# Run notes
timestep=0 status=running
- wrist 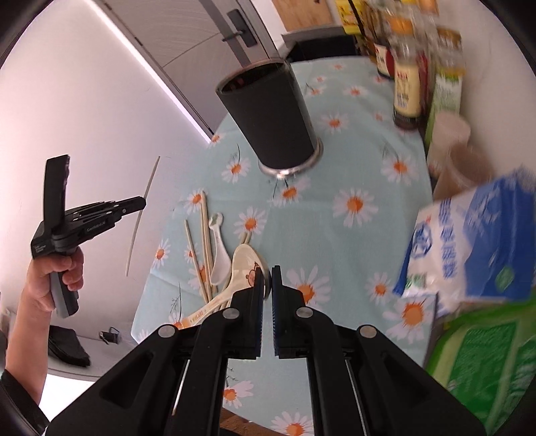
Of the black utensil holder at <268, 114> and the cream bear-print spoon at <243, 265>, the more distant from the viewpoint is the cream bear-print spoon.
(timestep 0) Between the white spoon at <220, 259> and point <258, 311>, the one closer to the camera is point <258, 311>.
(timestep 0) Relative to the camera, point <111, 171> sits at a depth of 42.0 inches.
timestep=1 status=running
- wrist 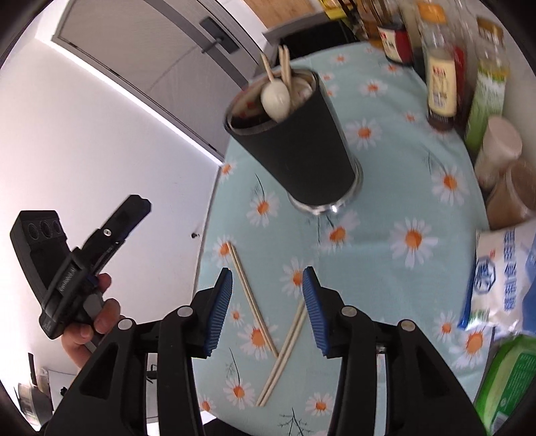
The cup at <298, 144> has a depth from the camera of 6.6 inches.
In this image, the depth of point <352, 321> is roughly 2.7 inches.
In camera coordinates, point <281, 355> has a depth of 9.0 inches.
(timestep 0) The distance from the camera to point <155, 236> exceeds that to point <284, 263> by 47.4 inches.
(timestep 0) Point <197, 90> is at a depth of 50.0 inches.
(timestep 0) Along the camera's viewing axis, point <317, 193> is 11.4 inches out.
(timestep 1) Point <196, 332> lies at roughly 2.7 inches from the camera.
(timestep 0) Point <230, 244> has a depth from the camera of 12.2 inches.
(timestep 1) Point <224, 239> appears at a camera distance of 14.0 inches.
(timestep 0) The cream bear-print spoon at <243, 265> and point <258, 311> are 7.5 inches apart.
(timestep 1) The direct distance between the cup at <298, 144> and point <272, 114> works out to 2.7 inches.
